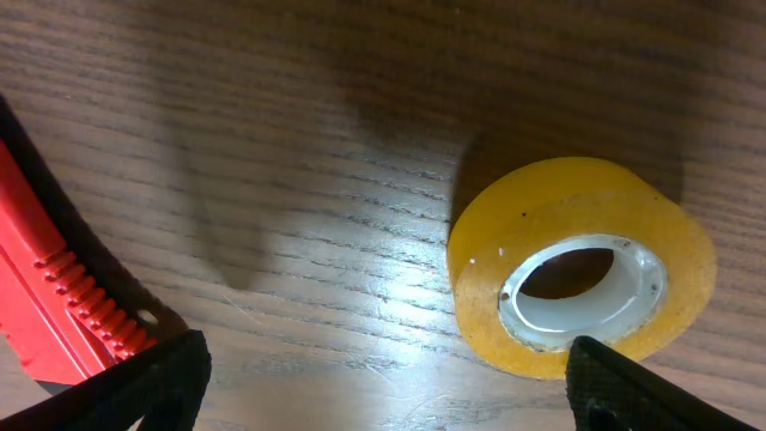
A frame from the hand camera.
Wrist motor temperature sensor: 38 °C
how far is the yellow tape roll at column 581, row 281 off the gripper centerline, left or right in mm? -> right 54
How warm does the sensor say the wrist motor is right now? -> 38 °C
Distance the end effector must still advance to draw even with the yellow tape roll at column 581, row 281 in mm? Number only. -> 16
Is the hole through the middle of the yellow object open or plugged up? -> The hole through its middle is open.
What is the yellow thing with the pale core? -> A roll of tape
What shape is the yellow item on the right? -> It is a thick ring with a round hole in the middle.
